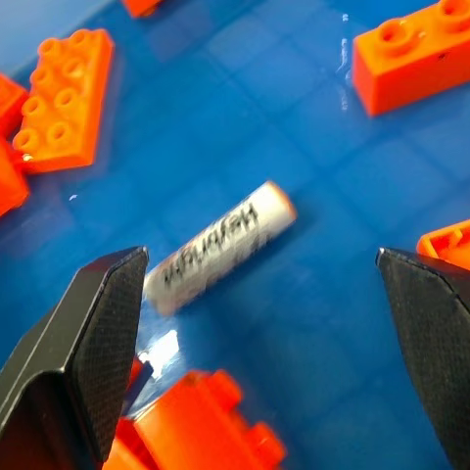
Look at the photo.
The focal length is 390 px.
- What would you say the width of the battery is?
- Probably around 1.4 cm.
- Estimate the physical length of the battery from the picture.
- Roughly 5.0 cm.
